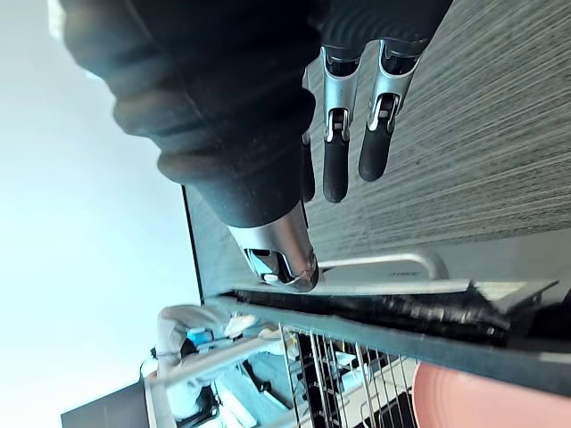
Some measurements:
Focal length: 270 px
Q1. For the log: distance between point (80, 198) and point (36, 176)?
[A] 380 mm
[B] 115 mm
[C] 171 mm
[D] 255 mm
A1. D

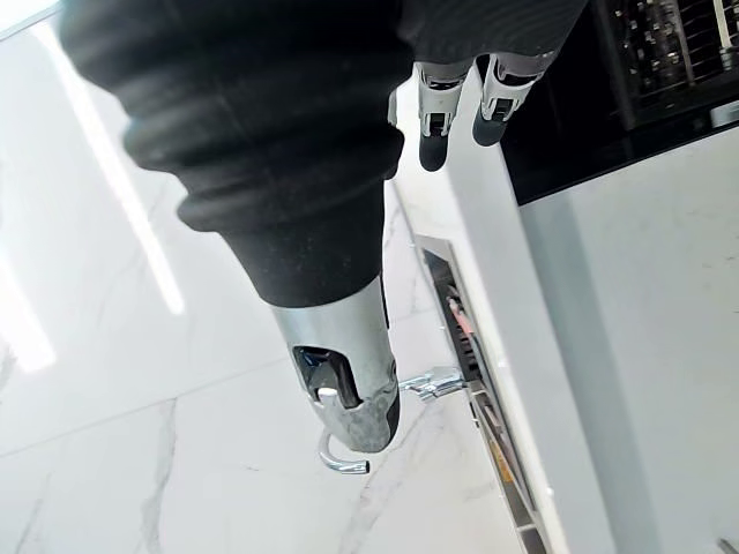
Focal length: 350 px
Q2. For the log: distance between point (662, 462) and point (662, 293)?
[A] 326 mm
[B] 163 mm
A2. B

